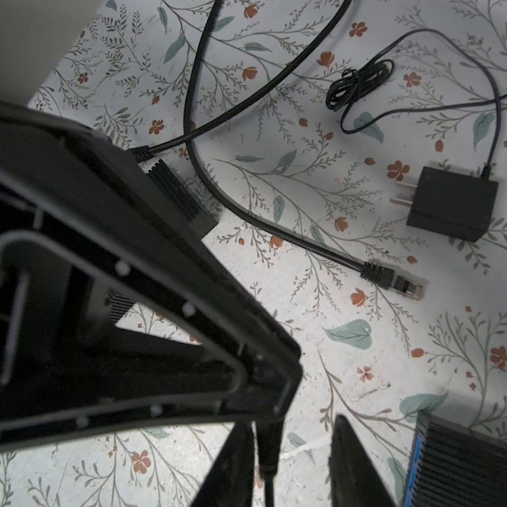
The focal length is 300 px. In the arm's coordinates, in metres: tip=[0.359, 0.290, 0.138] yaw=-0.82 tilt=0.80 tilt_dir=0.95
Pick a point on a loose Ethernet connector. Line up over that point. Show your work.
Loose Ethernet connector: pixel (404, 287)
Spot straight below the gripper: (324, 393)
Gap right in the picture: about 0.059 m
Gap up in the picture: about 0.066 m
Picture right, in the arm's axes = (cos(yaw), sin(yaw)) = (cos(-0.82), sin(-0.82)) = (0.682, -0.731)
Picture up, in the arm's axes = (-sin(yaw), cos(yaw)) = (0.731, 0.682)
Move = gap right * picture right + gap up * picture up = 0.059 * (0.682, -0.731) + 0.066 * (0.731, 0.682) = (0.088, 0.002) m
Target = tip + move = (0.359, 0.290) + (0.088, 0.002) = (0.447, 0.292) m
Distance to move = sqrt(0.088^2 + 0.002^2) = 0.088 m
Already lined up (within 0.02 m)? 0.088 >= 0.02, so no
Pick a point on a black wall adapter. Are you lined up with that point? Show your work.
Black wall adapter: pixel (451, 206)
Spot straight below the gripper: (324, 393)
Gap right in the picture: about 0.090 m
Gap up in the picture: about 0.111 m
Picture right, in the arm's axes = (cos(yaw), sin(yaw)) = (cos(-0.82), sin(-0.82)) = (0.682, -0.731)
Picture up, in the arm's axes = (-sin(yaw), cos(yaw)) = (0.731, 0.682)
Move = gap right * picture right + gap up * picture up = 0.090 * (0.682, -0.731) + 0.111 * (0.731, 0.682) = (0.143, 0.010) m
Target = tip + move = (0.359, 0.290) + (0.143, 0.010) = (0.502, 0.300) m
Distance to move = sqrt(0.143^2 + 0.010^2) = 0.143 m
Lined up (within 0.02 m)? 0.143 >= 0.02, so no
